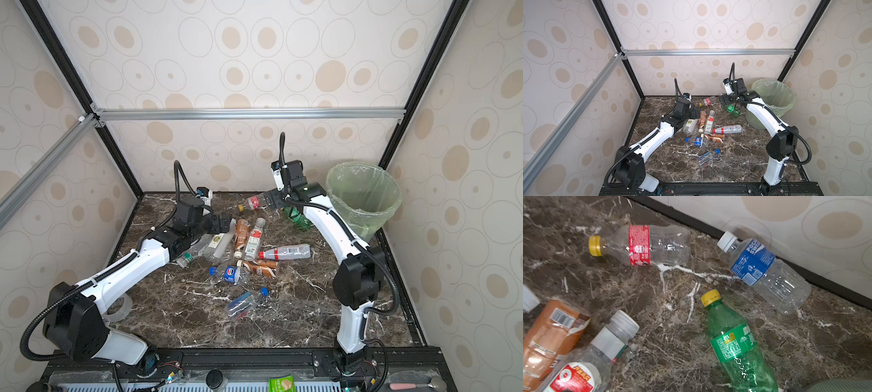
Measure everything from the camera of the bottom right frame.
Prompt: Which one is deeper in the image, the green bottle near <739, 353> or the yellow cap near <595, 246>?
Response: yellow cap

Prompt: What's the depth to the blue-labelled bottle near <759, 266>, in inches? Leave out the unit.
Response: 13.3

Prompt: What is the longest measurement of the blue-labelled bottle near <759, 266>, in inches? Leave out the unit.
Response: 6.3

